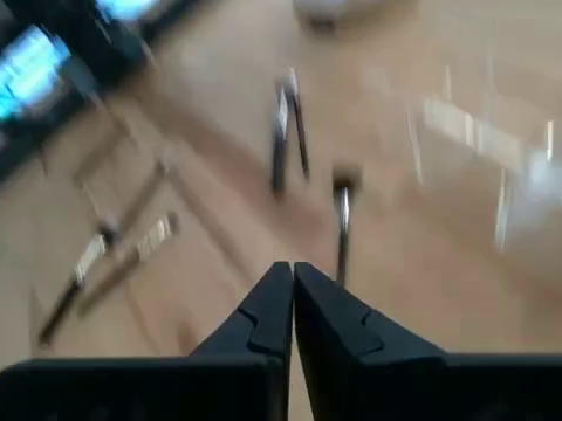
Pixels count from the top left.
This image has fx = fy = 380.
The distance between the lens and the spot at 331,212 is 0.315 m.
From the camera's viewpoint, the farther of the spot at 281,312 and the spot at 225,305 is the spot at 225,305.
Between the spot at 399,60 and the spot at 88,128, the one lying at greater depth is the spot at 88,128.
The distance between the lens and the spot at 184,139 is 0.438 m.
The camera sees the spot at 323,177 at a depth of 0.336 m.
The spot at 225,305 and the spot at 281,312 are 0.245 m apart.
